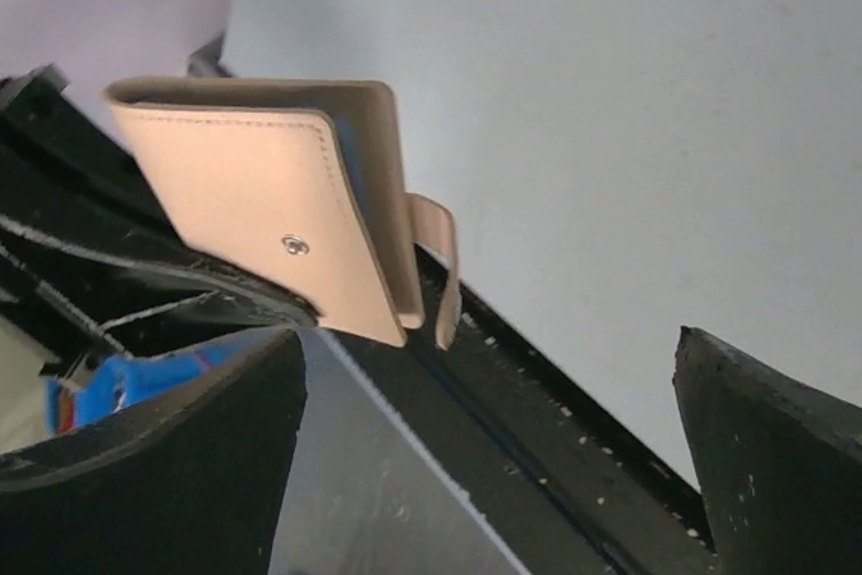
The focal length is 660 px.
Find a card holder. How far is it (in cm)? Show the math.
Location: (283, 196)
Edge pixels: (164, 207), (451, 216)
Size in the image = sqrt((451 - 164)^2 + (216 - 207)^2) = 287 px
Actual size: about 9.2 cm
Distance from the camera = focal length * actual size / size in the image = 660 * 9.2 / 287 = 21.2 cm
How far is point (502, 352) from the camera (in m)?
0.462
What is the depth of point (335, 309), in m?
0.232
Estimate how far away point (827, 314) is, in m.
0.315
